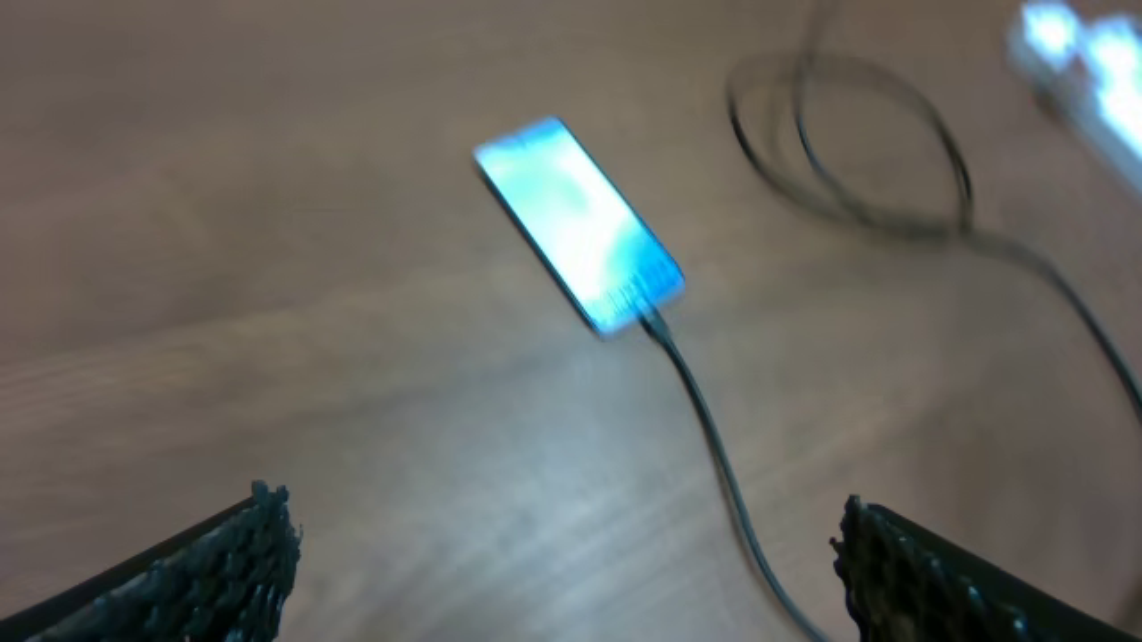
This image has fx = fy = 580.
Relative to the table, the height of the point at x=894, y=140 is 0 inches.
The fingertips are 9 inches off the table.
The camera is 13 inches above the table.
